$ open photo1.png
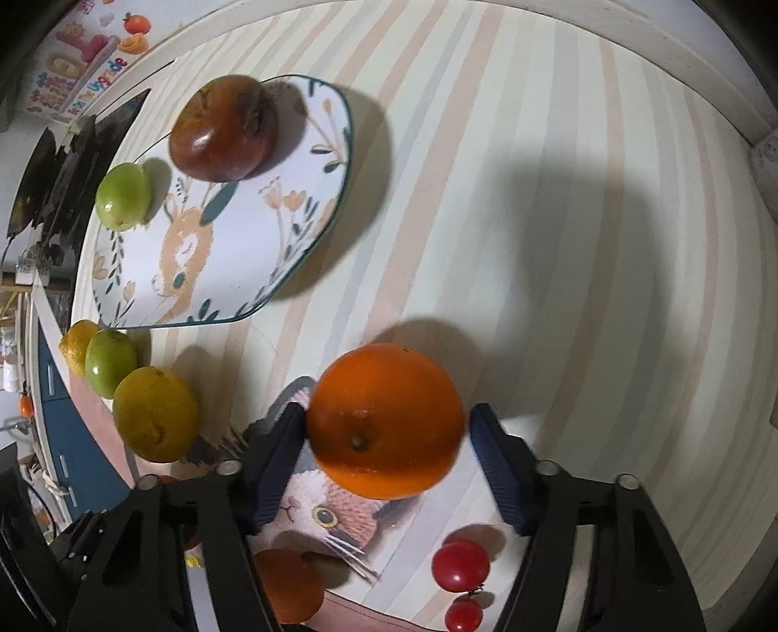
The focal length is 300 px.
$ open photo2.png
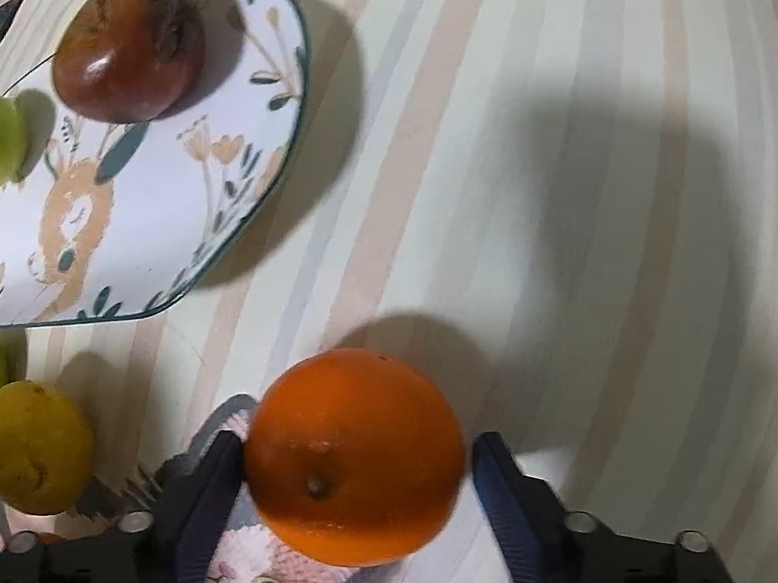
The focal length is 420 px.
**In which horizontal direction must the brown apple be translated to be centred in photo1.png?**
right

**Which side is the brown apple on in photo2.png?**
left

